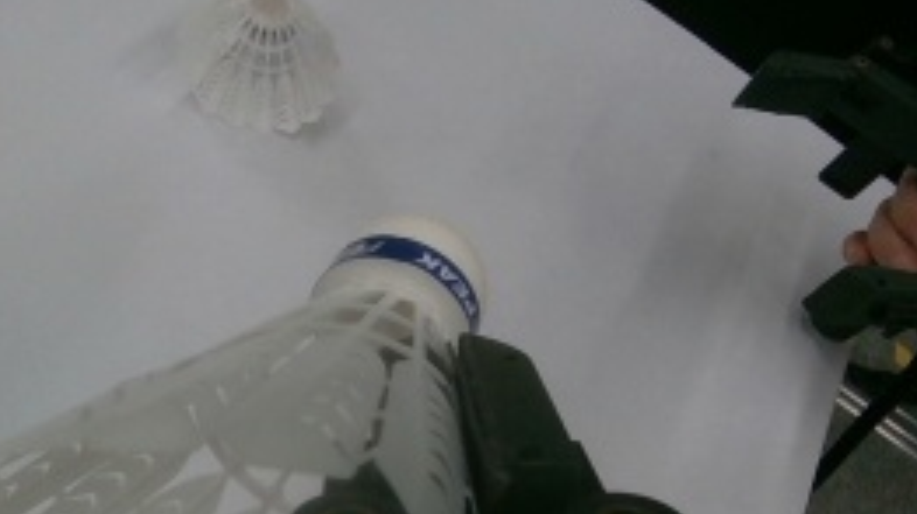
how wide would u say the white shuttlecock at (253, 40) is
I need it in meters. Format: JSON
Answer: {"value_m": 0.062}
depth of the white shuttlecock at (253, 40)
I need it in meters. Format: JSON
Answer: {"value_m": 0.340}
